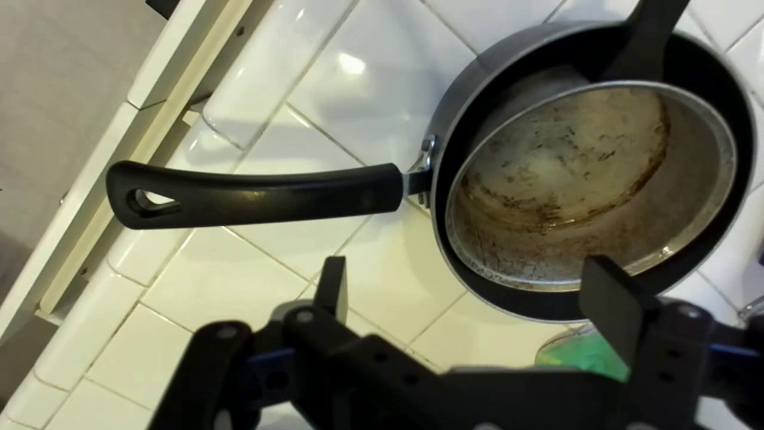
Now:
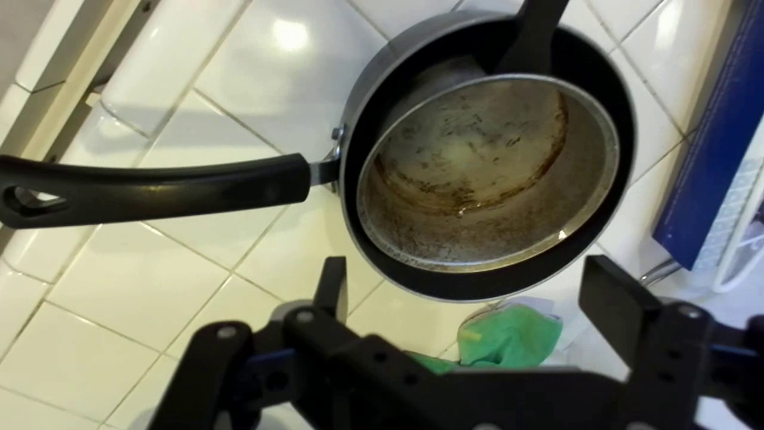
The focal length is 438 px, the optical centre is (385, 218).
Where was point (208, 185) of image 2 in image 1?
[306, 192]
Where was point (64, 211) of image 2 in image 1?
[177, 214]
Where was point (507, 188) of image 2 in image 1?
[596, 205]
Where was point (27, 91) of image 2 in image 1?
[136, 108]
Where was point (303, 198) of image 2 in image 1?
[395, 208]
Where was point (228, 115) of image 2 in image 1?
[317, 129]
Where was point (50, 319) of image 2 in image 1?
[143, 321]
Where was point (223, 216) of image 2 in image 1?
[306, 227]
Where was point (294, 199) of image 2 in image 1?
[387, 209]
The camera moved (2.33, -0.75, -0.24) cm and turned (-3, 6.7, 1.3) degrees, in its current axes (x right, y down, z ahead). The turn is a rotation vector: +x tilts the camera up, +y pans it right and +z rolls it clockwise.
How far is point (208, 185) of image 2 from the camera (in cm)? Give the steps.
Same point in image 1: (306, 192)
Lens distortion: small
Without the rotation = (306, 192) rotated by (3, -6.7, -1.3) degrees = (250, 170)
Disparity in x = 250 - 208 = 42 px
Pixels from centre = 250 - 385 = -135 px
Depth = (focal length × move right - pixels from centre × move ahead) / disparity = (438 × 2.33 - (-135) × (-0.24)) / 42 = (1020.54 - 32.4) / 42 = 988.14 / 42 = 23.5 cm
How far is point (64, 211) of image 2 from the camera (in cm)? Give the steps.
Same point in image 1: (177, 214)
Lens distortion: small
Without the rotation = (177, 214) rotated by (3, -6.7, -1.3) degrees = (109, 196)
Disparity in x = 109 - 64 = 45 px
Pixels from centre = 109 - 385 = -276 px
Depth = (focal length × move right - pixels from centre × move ahead) / disparity = (438 × 2.33 - (-276) × (-0.24)) / 45 = (1020.54 - 66.24) / 45 = 954.3 / 45 = 21.2 cm
